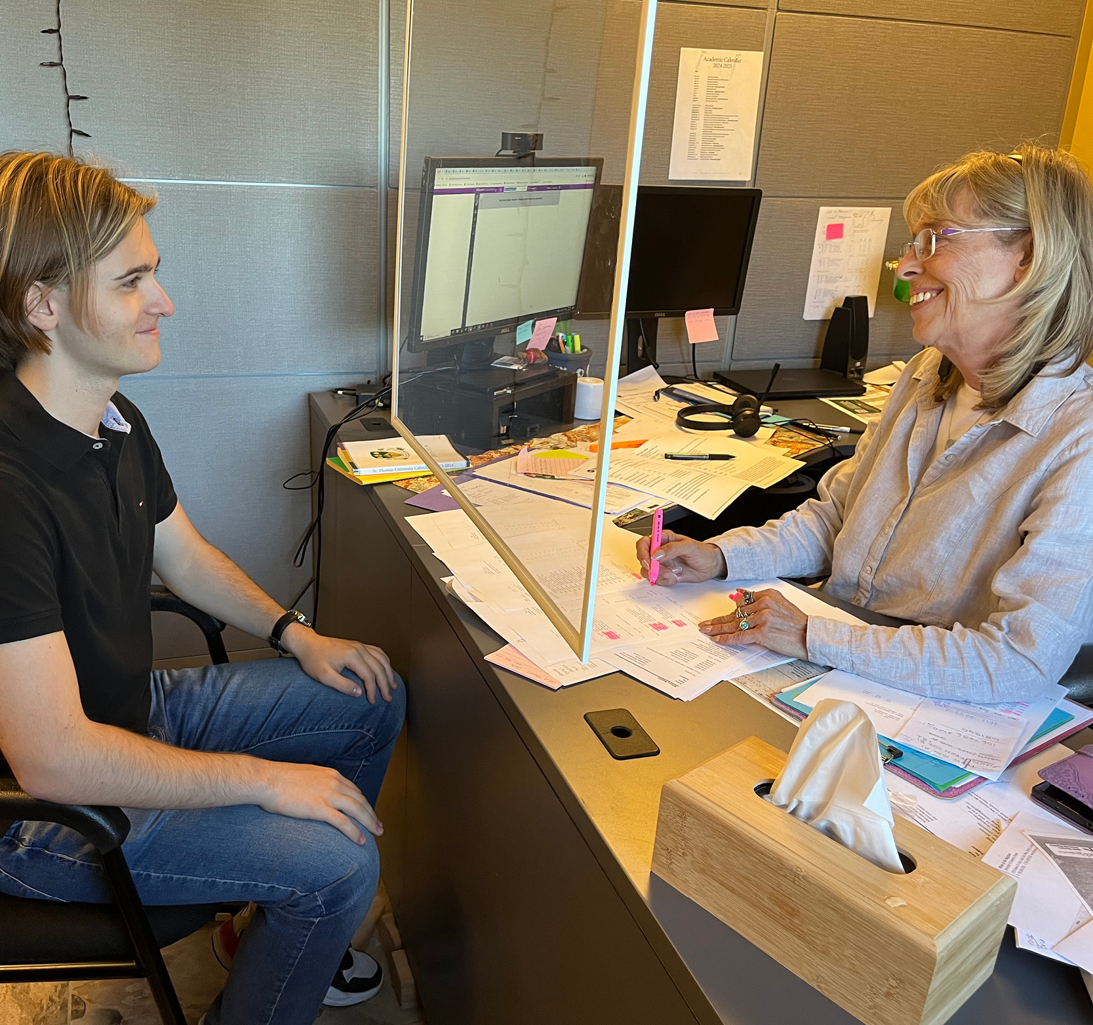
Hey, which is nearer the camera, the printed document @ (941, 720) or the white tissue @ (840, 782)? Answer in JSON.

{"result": "white tissue"}

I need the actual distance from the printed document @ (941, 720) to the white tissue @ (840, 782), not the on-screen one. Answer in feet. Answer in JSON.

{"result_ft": 1.0}

